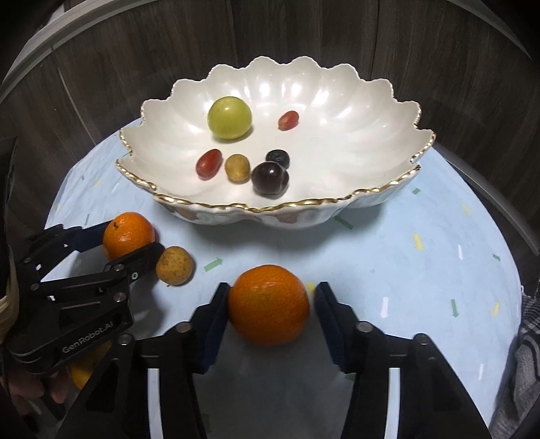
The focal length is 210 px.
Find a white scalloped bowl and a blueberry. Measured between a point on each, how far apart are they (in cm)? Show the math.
White scalloped bowl: at (355, 147), depth ≈ 18.8 cm
Blueberry: at (278, 156), depth ≈ 17.0 cm
Offset in the image plane ≈ 8.2 cm
Depth offset = 18.8 - 17.0 = 1.8 cm
Total distance = √(offset in the image plane² + depth offset²) = √(8.2² + 1.8²) = 8.4 cm
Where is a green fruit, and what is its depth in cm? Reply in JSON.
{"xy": [229, 114], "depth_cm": 17.8}
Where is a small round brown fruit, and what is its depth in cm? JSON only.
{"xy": [175, 264], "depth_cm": 12.4}
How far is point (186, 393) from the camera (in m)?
0.044
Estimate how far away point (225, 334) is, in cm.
11.7
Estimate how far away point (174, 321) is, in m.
0.121
